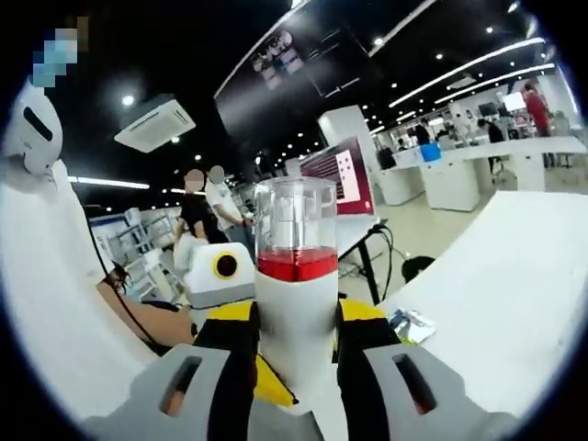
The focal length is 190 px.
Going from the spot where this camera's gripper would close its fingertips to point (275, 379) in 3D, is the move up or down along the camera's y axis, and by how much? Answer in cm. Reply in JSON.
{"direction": "down", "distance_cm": 4.2}

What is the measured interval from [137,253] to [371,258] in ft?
15.74

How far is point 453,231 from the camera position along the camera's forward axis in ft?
5.74

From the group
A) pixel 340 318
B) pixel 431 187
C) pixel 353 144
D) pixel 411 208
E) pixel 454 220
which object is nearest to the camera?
pixel 340 318

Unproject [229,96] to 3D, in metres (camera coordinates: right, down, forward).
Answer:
(-0.265, -0.482, 0.634)

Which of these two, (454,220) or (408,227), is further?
(408,227)

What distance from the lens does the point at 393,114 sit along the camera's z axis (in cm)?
440.6

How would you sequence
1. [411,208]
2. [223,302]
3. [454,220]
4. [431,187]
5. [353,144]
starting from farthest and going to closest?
[411,208] > [431,187] > [454,220] > [353,144] > [223,302]

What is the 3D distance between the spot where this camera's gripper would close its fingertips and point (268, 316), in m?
0.05

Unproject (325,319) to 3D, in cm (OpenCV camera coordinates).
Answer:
(1.5, 5.3, 9.0)

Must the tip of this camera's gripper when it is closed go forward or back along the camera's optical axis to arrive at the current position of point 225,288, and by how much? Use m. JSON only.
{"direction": "forward", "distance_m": 0.053}

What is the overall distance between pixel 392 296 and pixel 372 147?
4636 mm

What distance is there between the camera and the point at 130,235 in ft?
11.06

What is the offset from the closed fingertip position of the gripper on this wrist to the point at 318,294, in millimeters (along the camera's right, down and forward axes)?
(-1, -18, -40)

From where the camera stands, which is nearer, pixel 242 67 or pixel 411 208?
pixel 242 67

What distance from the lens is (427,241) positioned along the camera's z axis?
1.87 meters

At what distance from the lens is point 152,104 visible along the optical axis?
1445mm

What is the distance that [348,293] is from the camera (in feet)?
5.46

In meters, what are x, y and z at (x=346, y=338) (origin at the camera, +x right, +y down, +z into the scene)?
(0.022, 0.051, 0.069)

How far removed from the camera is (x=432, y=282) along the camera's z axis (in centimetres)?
40.3

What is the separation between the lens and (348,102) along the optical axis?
4.26m

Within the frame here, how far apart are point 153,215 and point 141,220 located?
1.280 ft

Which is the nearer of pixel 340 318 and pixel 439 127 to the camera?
pixel 340 318

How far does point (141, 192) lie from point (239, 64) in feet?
16.63

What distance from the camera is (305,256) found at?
8.6cm

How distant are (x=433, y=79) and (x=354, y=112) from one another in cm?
258.2

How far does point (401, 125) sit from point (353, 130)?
1.59 meters
